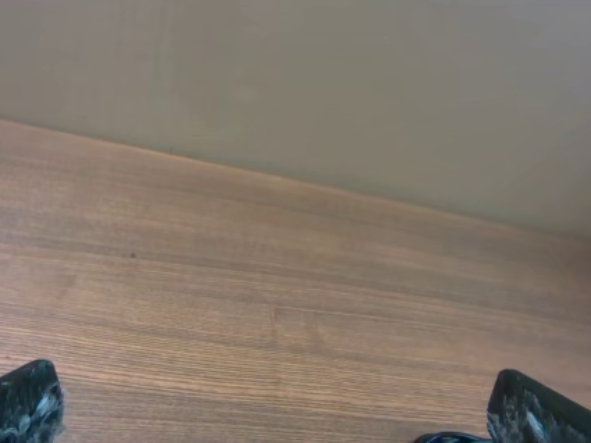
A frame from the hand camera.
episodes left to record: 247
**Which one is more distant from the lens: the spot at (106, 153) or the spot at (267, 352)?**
spot at (106, 153)

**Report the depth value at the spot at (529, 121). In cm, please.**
65

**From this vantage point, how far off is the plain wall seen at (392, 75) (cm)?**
60

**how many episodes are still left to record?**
there are 247 episodes left to record.

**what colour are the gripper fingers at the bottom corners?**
black or dark grey

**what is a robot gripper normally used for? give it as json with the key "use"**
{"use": "grasping and holding objects"}

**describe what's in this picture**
a mostly empty brown wood-grain surface against a plain greyish wall, with dark gripper fingers at the bottom corners and the edge of a dark, shiny rounded object at the bottom.

